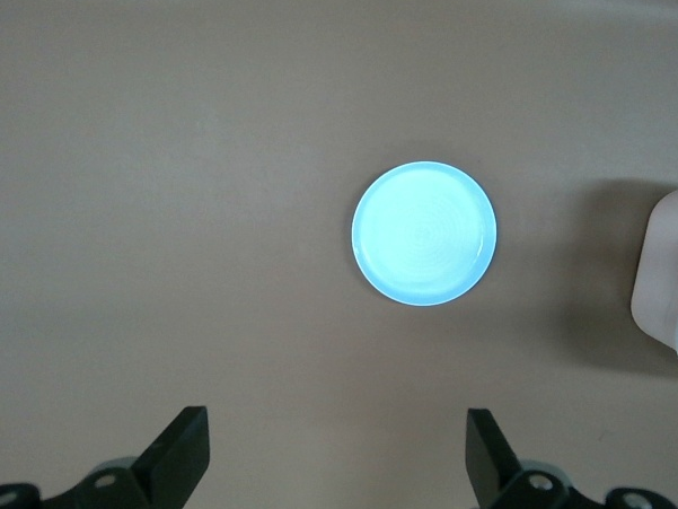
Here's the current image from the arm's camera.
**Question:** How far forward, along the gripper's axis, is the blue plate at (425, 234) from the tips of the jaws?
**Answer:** around 41.8 centimetres

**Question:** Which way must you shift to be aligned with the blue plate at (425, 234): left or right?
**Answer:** right

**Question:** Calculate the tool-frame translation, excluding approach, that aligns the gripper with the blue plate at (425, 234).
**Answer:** 9.0 centimetres right, 7.0 centimetres up

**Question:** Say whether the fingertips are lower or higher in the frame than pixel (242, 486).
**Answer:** higher

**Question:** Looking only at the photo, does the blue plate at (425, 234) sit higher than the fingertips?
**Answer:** yes

